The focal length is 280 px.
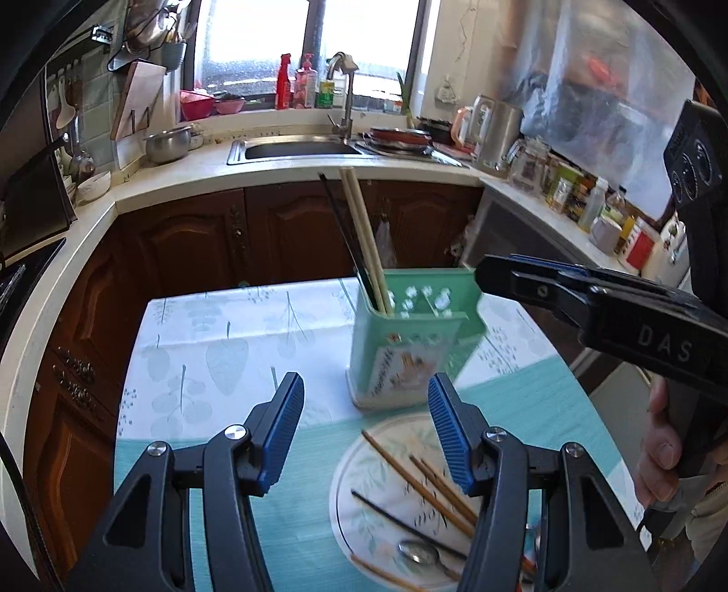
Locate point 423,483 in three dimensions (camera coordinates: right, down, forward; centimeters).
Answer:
(6.7, 18.8, 25.7)

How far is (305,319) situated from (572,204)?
3.087 feet

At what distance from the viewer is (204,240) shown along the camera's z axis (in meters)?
0.66

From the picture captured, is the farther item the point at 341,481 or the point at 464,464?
the point at 341,481

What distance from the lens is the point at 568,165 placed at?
27.84 inches

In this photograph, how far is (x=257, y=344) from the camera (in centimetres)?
36.6

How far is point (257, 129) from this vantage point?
949 millimetres

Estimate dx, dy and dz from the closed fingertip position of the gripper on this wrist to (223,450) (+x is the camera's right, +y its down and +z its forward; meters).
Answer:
(-0.041, 0.008, -0.061)

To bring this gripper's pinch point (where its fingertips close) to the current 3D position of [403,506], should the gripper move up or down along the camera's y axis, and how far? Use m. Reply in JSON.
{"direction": "down", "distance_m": 0.169}

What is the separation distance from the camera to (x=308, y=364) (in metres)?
0.36

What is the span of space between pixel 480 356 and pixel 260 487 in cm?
39.8

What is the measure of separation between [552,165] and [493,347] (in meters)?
0.87

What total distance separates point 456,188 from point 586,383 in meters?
0.75

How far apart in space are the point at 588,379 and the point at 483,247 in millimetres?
574

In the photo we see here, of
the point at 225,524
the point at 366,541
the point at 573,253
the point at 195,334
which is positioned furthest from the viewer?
the point at 573,253

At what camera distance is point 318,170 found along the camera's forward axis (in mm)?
655

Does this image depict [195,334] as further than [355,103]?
No

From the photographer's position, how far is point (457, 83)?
100.4cm

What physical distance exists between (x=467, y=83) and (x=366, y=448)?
1569 mm

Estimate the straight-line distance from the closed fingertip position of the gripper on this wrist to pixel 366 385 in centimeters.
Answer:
16.3

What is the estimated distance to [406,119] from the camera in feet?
3.78

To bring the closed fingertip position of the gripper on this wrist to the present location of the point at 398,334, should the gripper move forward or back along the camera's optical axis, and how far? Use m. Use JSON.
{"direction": "forward", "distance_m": 0.100}

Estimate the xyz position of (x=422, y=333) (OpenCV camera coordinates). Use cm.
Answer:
(5.1, 2.0, 23.5)

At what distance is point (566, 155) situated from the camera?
736 millimetres

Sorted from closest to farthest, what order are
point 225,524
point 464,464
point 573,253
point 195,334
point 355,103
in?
point 225,524 → point 464,464 → point 195,334 → point 573,253 → point 355,103

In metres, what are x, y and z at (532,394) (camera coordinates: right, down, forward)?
(0.258, 0.129, 0.355)

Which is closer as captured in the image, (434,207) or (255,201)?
(255,201)
